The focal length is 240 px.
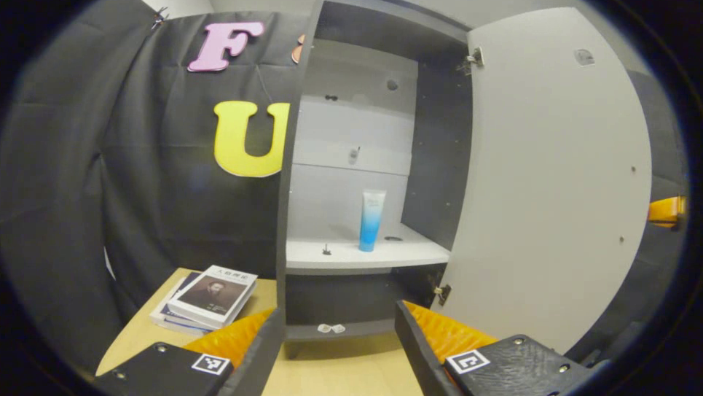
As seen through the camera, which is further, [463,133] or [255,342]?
[463,133]

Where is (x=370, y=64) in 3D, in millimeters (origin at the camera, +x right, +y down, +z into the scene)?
(70, -498, 652)

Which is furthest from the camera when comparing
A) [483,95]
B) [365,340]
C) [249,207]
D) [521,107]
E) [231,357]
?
[249,207]

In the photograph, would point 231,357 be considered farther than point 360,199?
No

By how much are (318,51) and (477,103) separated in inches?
20.05

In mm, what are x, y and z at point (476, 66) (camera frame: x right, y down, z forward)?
(297, -343, 403)

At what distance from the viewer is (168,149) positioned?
2.271 ft

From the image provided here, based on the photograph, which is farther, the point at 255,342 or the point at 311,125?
the point at 311,125

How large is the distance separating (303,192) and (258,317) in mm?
559

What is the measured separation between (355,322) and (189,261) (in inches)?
29.62

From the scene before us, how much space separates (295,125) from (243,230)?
0.694 m

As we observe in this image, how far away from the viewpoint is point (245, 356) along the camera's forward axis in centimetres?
7.9

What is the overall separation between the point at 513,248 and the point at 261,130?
88.9 cm

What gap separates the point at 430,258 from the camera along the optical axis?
480 millimetres

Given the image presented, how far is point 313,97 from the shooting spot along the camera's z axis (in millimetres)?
624

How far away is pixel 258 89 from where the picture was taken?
0.789m

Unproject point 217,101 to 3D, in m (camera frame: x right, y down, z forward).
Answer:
(-0.528, -0.441, 0.742)

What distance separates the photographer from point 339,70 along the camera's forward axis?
62.8 centimetres

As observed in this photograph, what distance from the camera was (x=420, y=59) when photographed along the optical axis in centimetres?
65.0

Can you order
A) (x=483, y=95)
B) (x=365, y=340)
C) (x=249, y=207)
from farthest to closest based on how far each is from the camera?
(x=249, y=207) → (x=365, y=340) → (x=483, y=95)

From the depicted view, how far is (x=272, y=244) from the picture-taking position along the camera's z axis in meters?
0.900

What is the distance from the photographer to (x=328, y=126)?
0.653m

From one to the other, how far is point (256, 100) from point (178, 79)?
15.52 inches
